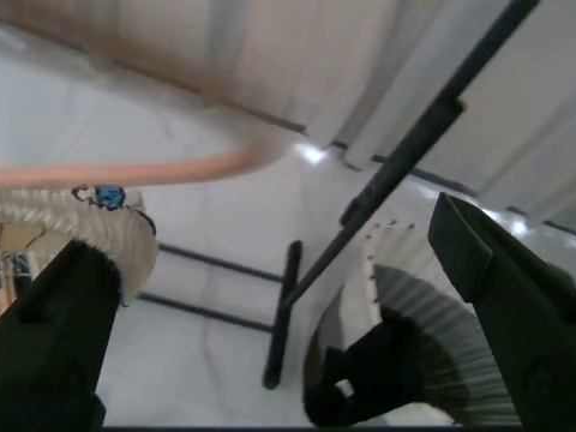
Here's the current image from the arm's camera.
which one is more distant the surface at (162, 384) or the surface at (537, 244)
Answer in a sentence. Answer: That's the surface at (537, 244).
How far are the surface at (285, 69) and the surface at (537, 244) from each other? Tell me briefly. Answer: Just about 1.11 metres.
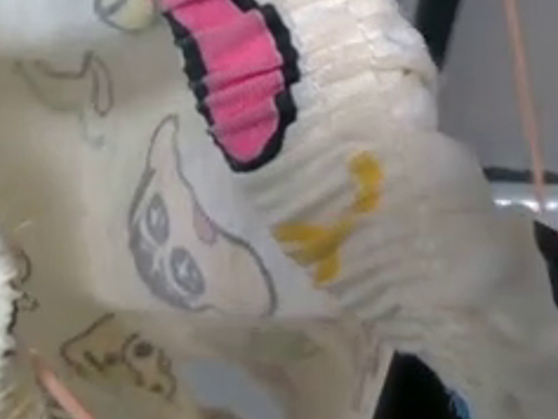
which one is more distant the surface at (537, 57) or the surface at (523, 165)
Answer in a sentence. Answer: That's the surface at (523, 165).
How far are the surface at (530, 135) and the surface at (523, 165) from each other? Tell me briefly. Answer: Just about 0.09 metres.
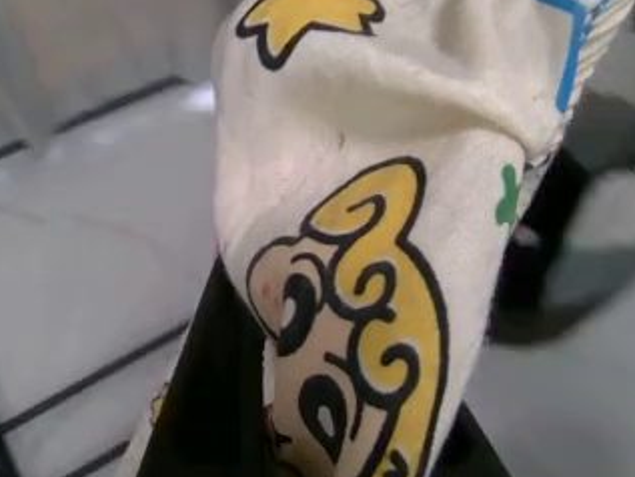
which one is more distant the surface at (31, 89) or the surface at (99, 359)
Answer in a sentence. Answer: That's the surface at (31, 89).
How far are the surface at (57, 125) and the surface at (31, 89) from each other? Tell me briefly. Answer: Just about 0.12 metres.
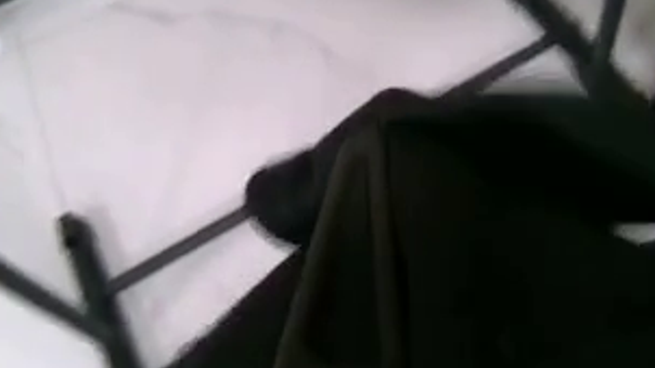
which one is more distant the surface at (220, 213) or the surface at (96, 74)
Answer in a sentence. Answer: That's the surface at (96, 74).
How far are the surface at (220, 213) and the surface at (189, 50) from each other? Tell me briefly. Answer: Just about 0.29 metres.
